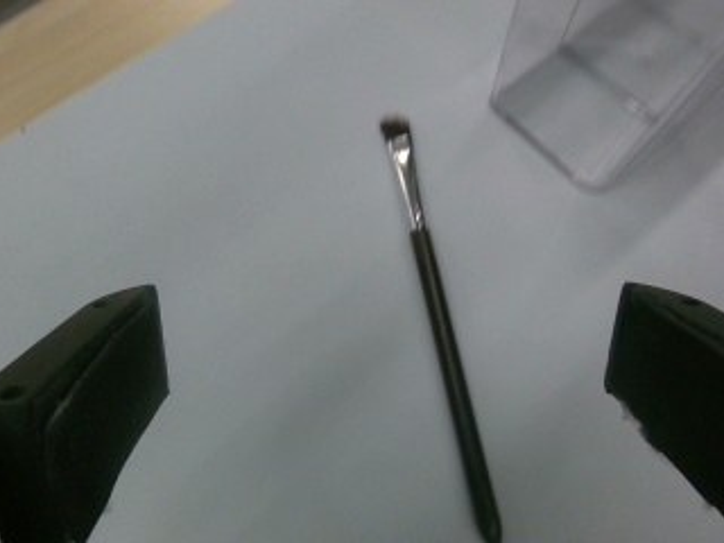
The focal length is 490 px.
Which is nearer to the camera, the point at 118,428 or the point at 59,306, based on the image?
the point at 118,428

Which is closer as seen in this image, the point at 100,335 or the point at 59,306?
the point at 100,335

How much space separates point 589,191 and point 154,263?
0.17 m

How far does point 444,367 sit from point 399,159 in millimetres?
82

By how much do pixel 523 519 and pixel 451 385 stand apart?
44mm

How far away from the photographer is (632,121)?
7.52 inches

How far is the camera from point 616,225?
0.18 meters

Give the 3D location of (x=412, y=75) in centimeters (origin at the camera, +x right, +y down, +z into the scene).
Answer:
(2.1, -8.2, 20.6)

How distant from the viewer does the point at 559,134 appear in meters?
0.19

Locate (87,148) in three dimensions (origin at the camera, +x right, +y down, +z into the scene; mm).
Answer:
(-117, -53, 202)

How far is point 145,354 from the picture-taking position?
0.08m

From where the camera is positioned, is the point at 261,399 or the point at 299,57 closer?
the point at 261,399

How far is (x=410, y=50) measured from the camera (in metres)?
0.21

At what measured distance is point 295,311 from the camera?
6.86 inches

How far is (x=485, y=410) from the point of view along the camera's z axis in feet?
0.53

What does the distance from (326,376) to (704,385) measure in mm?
112

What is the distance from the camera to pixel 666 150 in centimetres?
18.9

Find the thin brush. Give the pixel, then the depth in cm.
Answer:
(437, 329), 16.9 cm
